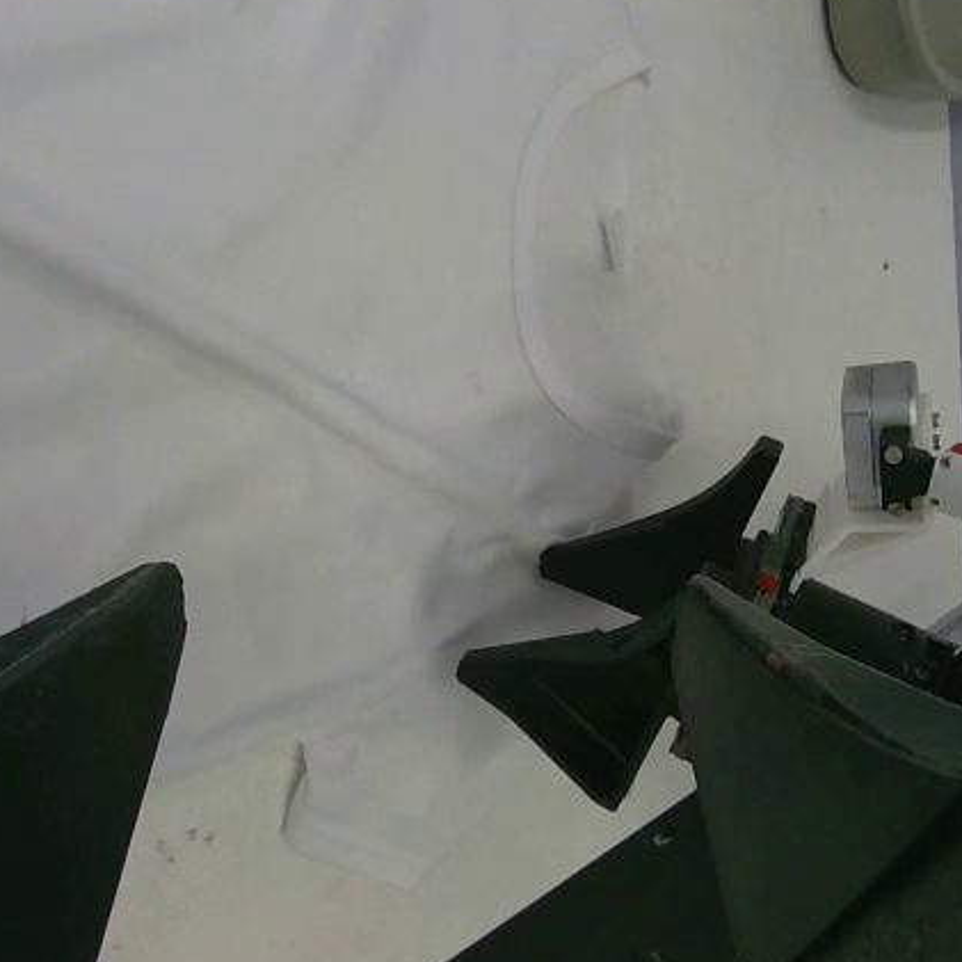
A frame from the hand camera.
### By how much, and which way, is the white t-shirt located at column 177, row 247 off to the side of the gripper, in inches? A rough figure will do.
left 4 inches

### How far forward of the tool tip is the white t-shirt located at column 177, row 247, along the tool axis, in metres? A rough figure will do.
0.18 metres

